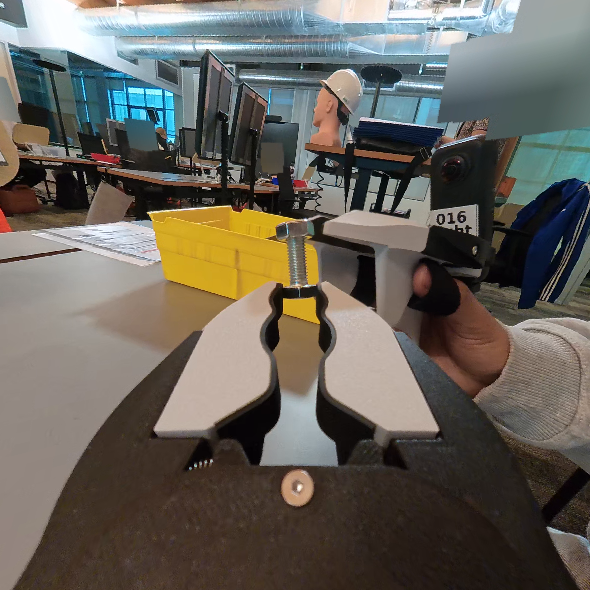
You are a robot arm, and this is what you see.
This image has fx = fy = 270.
[request] Estimate depth: the spot at pixel (x=450, y=189).
[reply] ~21.7 centimeters
[request] Which one is less deep in the scene, the spot at pixel (x=255, y=229) or the spot at pixel (x=509, y=302)?
[reply] The spot at pixel (x=255, y=229)
[request] Distance, the spot at pixel (x=509, y=302) to the spot at pixel (x=375, y=125)?
[reply] ~251.1 centimeters
[request] please estimate depth for the spot at pixel (x=296, y=417)
[reply] ~22.2 centimeters
[request] Distance from camera: which is greater, the spot at pixel (x=482, y=208) or the spot at pixel (x=111, y=133)?
[reply] The spot at pixel (x=111, y=133)
[request] distance the spot at pixel (x=450, y=189) and the spot at pixel (x=482, y=208)
[reply] ~2.9 centimeters
[request] How far does the spot at pixel (x=375, y=125) lie from the point of view of this shot?
[reply] ~147.1 centimeters
[request] Work out how far the spot at pixel (x=296, y=417) is from the spot at pixel (x=111, y=133).
[reply] ~469.7 centimeters
